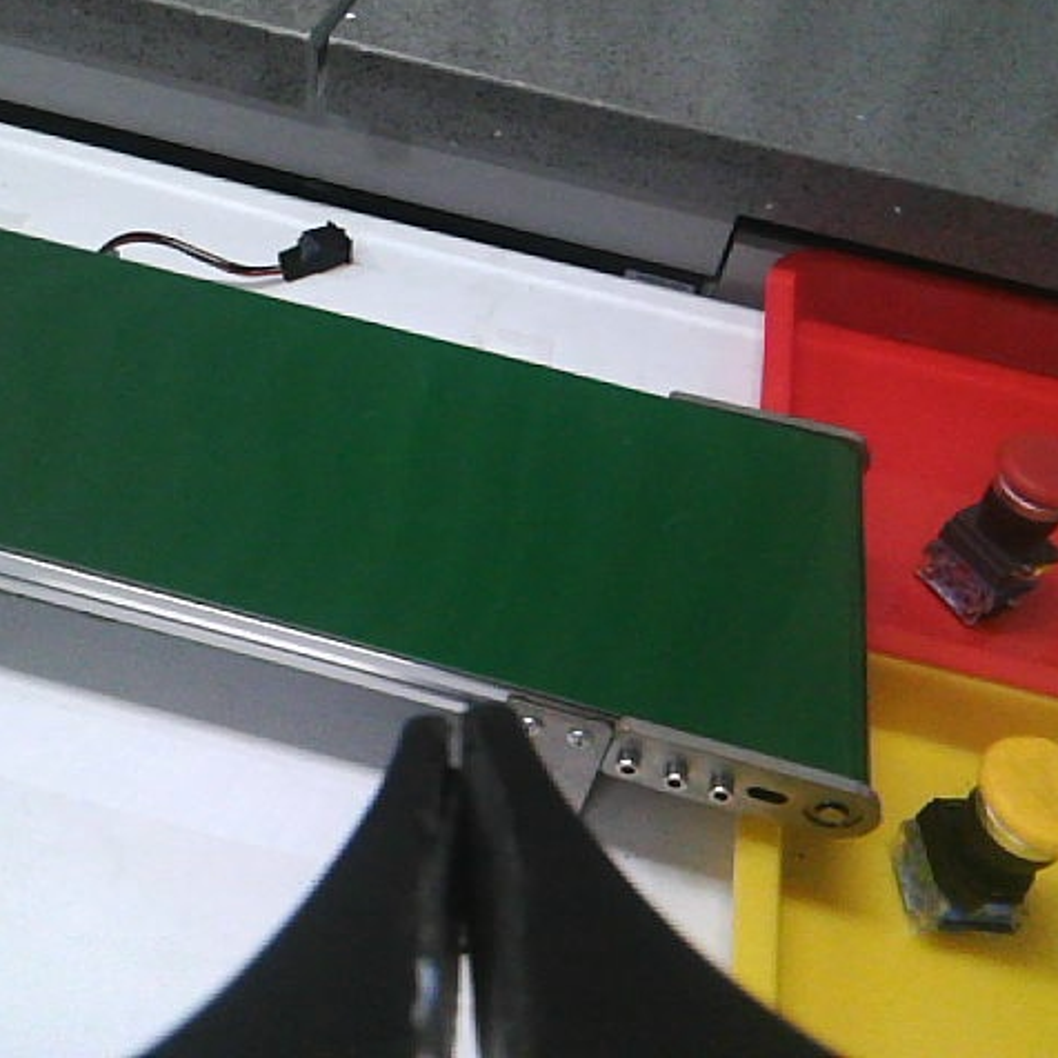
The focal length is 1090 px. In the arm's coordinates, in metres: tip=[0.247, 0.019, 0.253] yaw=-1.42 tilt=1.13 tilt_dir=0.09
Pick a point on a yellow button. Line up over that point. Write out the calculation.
Yellow button: pixel (1043, 801)
Going straight down, the gripper lands: below the image
Offset right in the image: about 0.185 m
Offset up in the image: about 0.100 m
Image right, in the arm's axes = (cos(yaw), sin(yaw)) = (cos(-1.42), sin(-1.42)) = (0.150, -0.989)
Image up, in the arm's axes = (-sin(yaw), cos(yaw)) = (0.989, 0.150)
Move = offset right * image right + offset up * image up = 0.185 * (0.150, -0.989) + 0.100 * (0.989, 0.150) = (0.127, -0.168) m
Goal = tip + move = (0.247, 0.019) + (0.127, -0.168) = (0.374, -0.149) m
Length of the move = sqrt(0.127^2 + (-0.168)^2) = 0.211 m
Lined up already (within 0.02 m)? 0.211 >= 0.02, so no
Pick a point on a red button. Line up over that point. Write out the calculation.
Red button: pixel (1047, 470)
Going straight down, the gripper lands: below the image
Offset right in the image: about 0.237 m
Offset up in the image: about 0.235 m
Image right, in the arm's axes = (cos(yaw), sin(yaw)) = (cos(-1.42), sin(-1.42)) = (0.150, -0.989)
Image up, in the arm's axes = (-sin(yaw), cos(yaw)) = (0.989, 0.150)
Move = offset right * image right + offset up * image up = 0.237 * (0.150, -0.989) + 0.235 * (0.989, 0.150) = (0.268, -0.199) m
Goal = tip + move = (0.247, 0.019) + (0.268, -0.199) = (0.515, -0.180) m
Length of the move = sqrt(0.268^2 + (-0.199)^2) = 0.334 m
Lined up already (within 0.02 m)? 0.334 >= 0.02, so no
